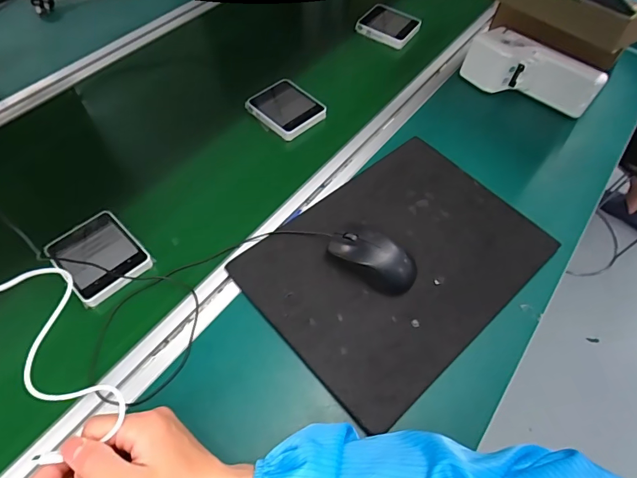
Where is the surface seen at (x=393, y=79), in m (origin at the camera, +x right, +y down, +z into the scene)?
(0.132, -0.281, 0.741)

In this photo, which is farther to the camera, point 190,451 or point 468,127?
point 468,127

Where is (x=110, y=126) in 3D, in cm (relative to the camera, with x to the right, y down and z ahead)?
(-31.9, -17.3, 64.5)

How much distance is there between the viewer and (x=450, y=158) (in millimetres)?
642

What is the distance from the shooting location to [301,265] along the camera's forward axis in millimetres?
494

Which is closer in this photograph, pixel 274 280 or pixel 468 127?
pixel 274 280

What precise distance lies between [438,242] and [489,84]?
0.358 meters

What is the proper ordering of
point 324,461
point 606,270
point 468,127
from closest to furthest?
point 324,461 → point 468,127 → point 606,270

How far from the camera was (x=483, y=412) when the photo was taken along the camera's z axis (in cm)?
44.1

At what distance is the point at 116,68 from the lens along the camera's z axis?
688 mm

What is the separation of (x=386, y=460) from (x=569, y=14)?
0.621 m

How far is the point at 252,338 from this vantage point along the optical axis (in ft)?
1.507

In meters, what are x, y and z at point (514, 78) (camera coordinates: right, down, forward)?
(0.326, -0.267, 0.702)

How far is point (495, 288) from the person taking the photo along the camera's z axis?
51.4 cm

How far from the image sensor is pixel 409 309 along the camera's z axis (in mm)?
483

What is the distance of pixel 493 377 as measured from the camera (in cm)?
46.2

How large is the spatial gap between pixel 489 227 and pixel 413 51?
1.359 ft

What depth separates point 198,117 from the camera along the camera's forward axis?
0.700 meters

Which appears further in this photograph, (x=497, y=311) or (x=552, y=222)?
(x=552, y=222)

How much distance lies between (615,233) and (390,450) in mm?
1656

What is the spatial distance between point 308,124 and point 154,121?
0.812 ft

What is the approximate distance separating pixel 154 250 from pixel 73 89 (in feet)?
1.058

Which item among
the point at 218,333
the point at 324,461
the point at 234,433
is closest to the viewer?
the point at 324,461
